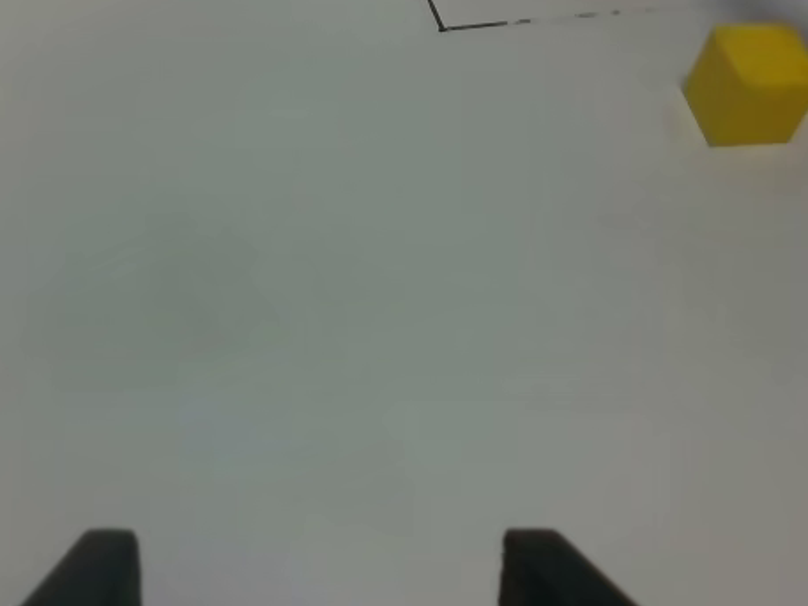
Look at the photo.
### How far across, left or right, is the yellow cube at pixel (754, 85) from the jaws?
right by 197 mm

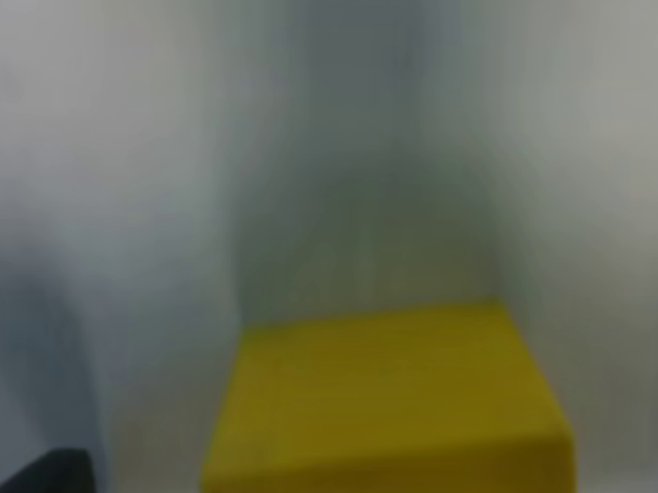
### How far across, left or right, is the yellow cube from the jaws?
right by 3 mm

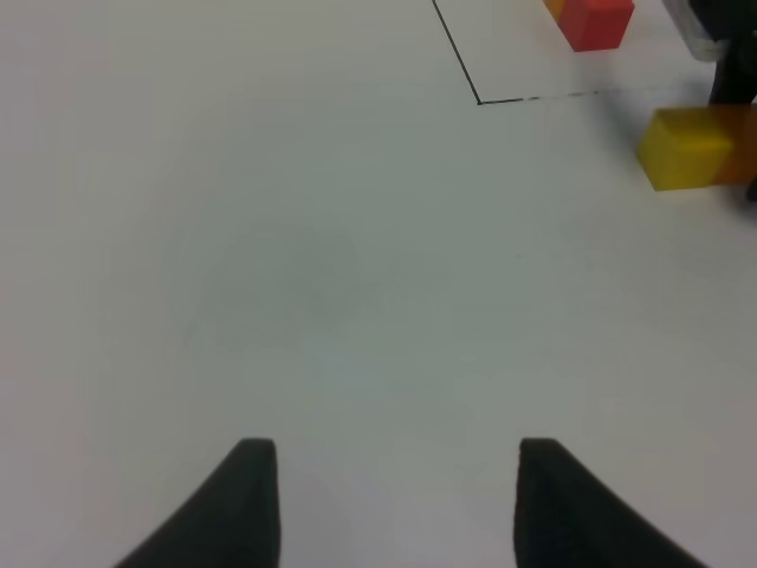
### How far across, left or right, is the yellow cube at pixel (687, 144) from the jaws?
right by 197 mm

